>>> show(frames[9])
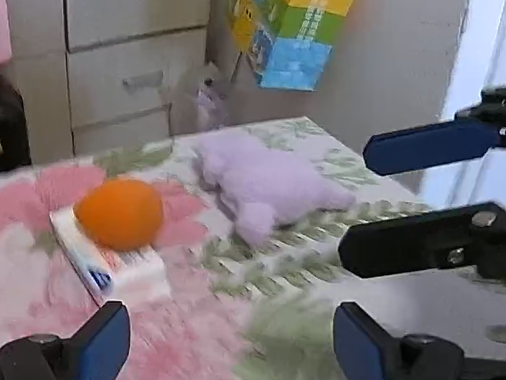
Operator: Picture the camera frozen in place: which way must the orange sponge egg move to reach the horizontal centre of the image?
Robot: right
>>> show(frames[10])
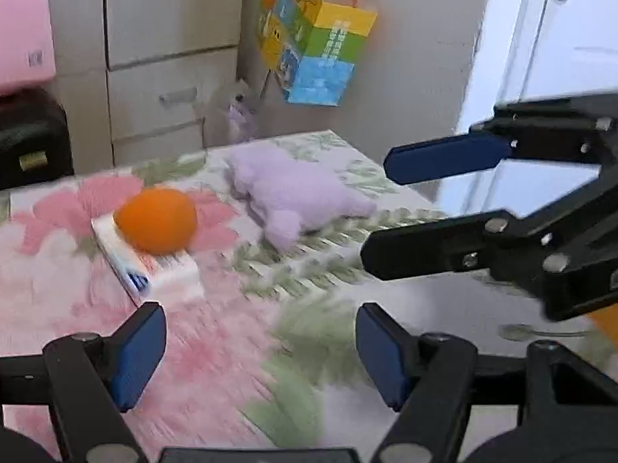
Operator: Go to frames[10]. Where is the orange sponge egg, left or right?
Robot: left
